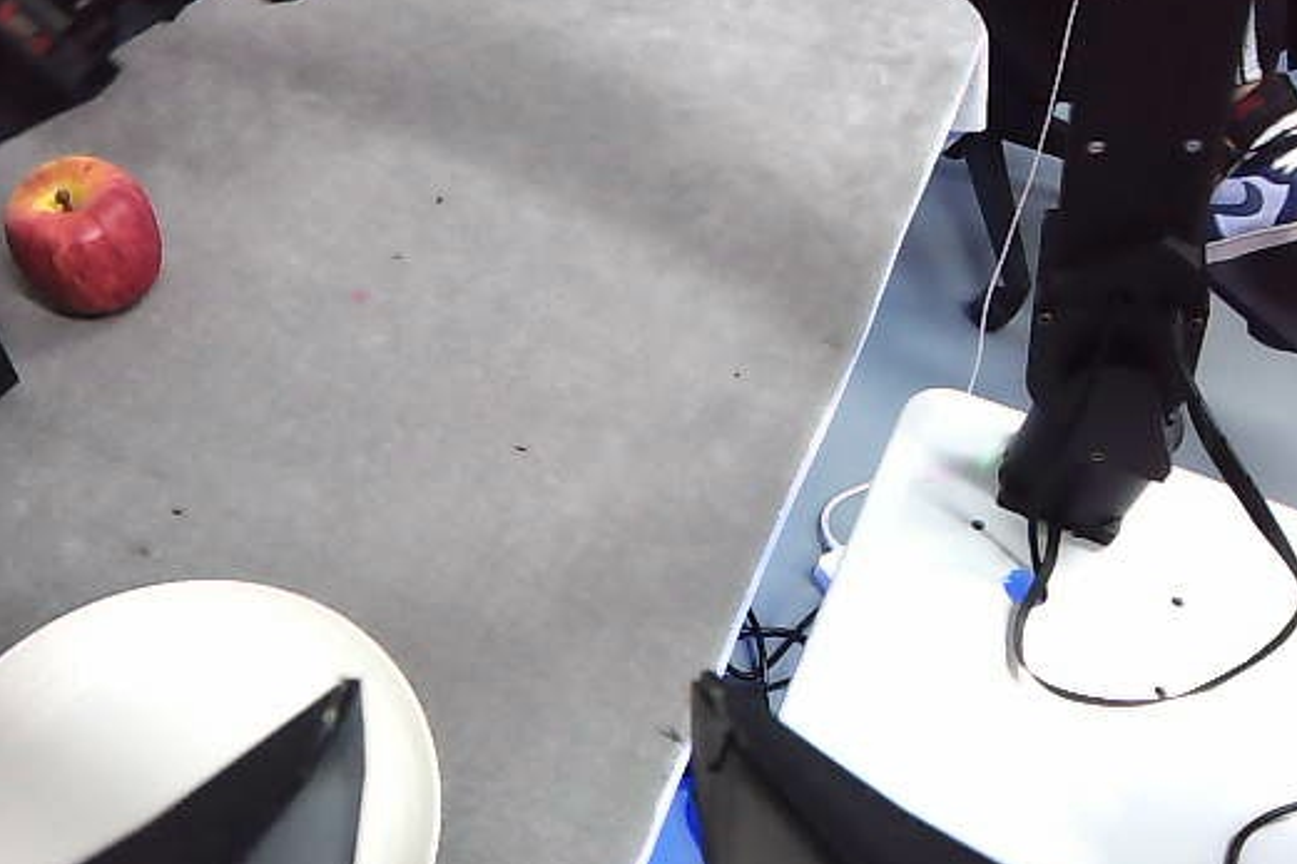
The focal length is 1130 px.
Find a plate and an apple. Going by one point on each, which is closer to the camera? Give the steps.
Plate: at (115, 708), depth ~ 46.5 cm
Apple: at (80, 220), depth ~ 55.1 cm
Comparison: 46.5 < 55.1
Closer to the camera: plate
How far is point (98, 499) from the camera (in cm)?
53.1
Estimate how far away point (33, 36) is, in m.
0.493
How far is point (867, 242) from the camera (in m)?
0.661
